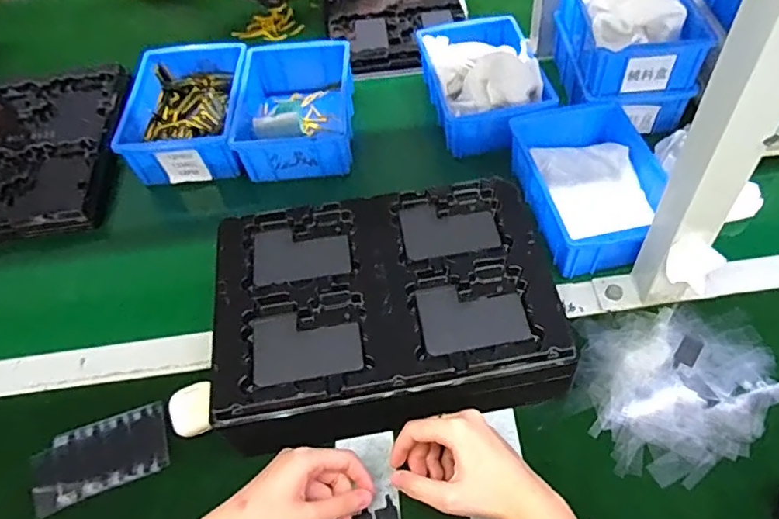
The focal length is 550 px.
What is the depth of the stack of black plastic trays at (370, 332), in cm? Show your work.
Opposite edges: (209, 376), (569, 321)
Physical size: about 34.1 cm
Size in pixels = sqrt((569 - 209)^2 + (376 - 321)^2) = 364 px
Depth = focal length * physical size / size in pixels = 550 * 34.1 / 364 = 51.5 cm
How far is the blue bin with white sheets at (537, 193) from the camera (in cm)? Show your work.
Opposite edges: (585, 103), (585, 275)
Physical size: about 19.1 cm
Size in pixels = 275 - 103 = 172 px
Depth = focal length * physical size / size in pixels = 550 * 19.1 / 172 = 61.1 cm
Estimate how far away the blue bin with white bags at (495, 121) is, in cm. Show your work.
Opposite edges: (462, 20), (507, 148)
Physical size: about 17.3 cm
Size in pixels = sqrt((507 - 462)^2 + (148 - 20)^2) = 136 px
Depth = focal length * physical size / size in pixels = 550 * 17.3 / 136 = 70.0 cm
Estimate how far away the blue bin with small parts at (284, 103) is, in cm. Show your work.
Opposite edges: (291, 43), (291, 180)
Physical size: about 17.6 cm
Size in pixels = 180 - 43 = 137 px
Depth = focal length * physical size / size in pixels = 550 * 17.6 / 137 = 70.7 cm
